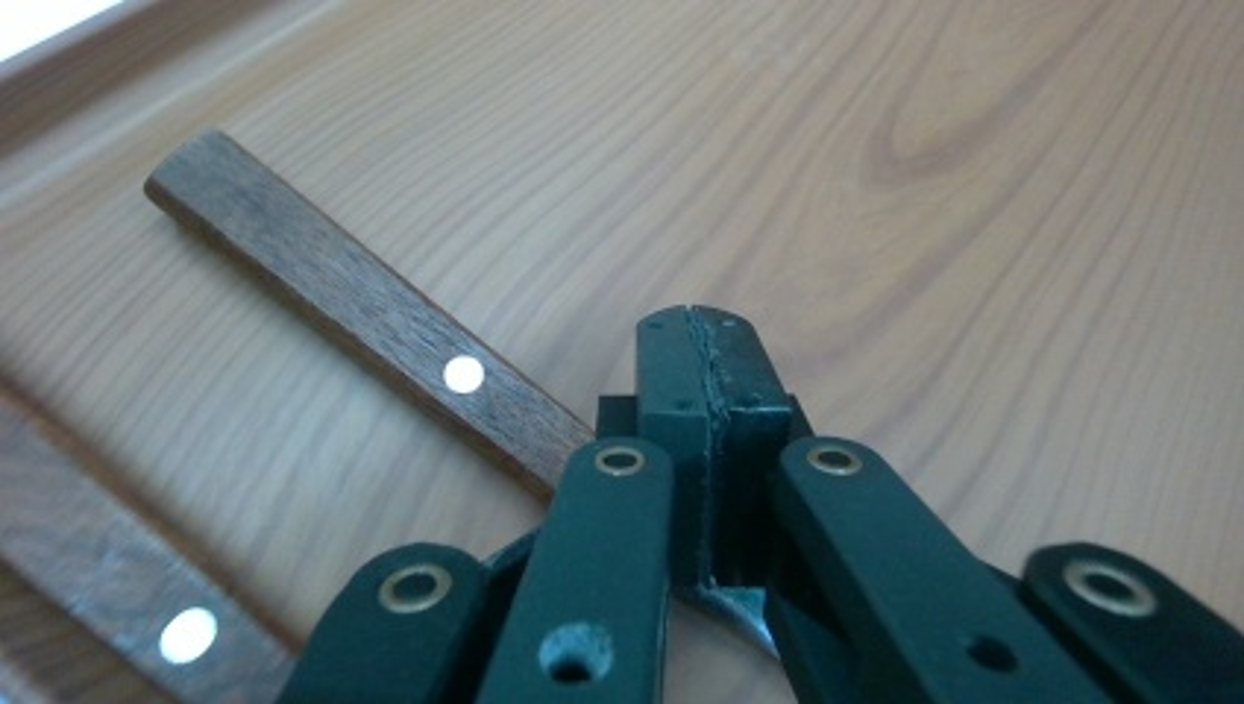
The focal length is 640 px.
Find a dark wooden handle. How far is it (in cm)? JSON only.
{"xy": [212, 186], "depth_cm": 10.6}
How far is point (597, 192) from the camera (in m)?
0.13
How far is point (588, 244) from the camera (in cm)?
12.7
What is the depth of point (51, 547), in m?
0.08
